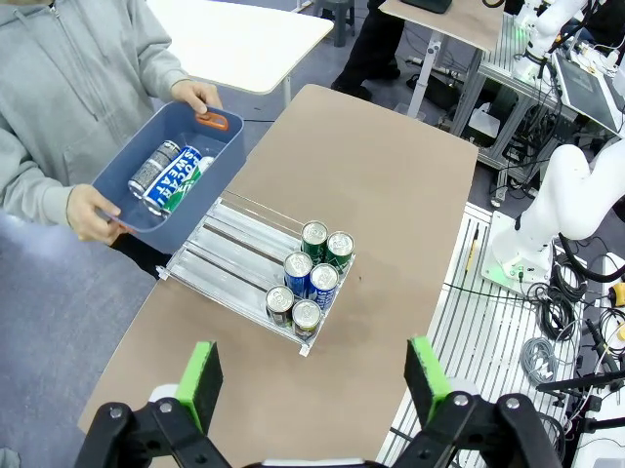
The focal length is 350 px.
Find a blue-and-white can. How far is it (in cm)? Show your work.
Pixel: (324, 275)
Edges: (309, 285), (336, 288)
Apparent span = √((336 − 309)² + (288 − 285)²) = 27 px
Physical span ≈ 4.7 cm
Depth = focal length × physical span ÷ apparent span = 350 × 4.7 ÷ 27 = 60.9 cm
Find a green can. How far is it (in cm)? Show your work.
Pixel: (313, 231)
Edges: (302, 242), (326, 242)
Apparent span = 326 − 302 = 24 px
Physical span ≈ 4.6 cm
Depth = focal length × physical span ÷ apparent span = 350 × 4.6 ÷ 24 = 67.1 cm
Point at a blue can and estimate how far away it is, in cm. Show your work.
Pixel: (298, 263)
Edges: (284, 274), (309, 274)
Apparent span = 309 − 284 = 25 px
Physical span ≈ 4.4 cm
Depth = focal length × physical span ÷ apparent span = 350 × 4.4 ÷ 25 = 61.6 cm
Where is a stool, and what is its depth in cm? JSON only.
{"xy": [339, 36], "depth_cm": 264.1}
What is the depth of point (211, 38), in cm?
124.2
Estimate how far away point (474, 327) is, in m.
0.870
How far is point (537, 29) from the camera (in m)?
1.214
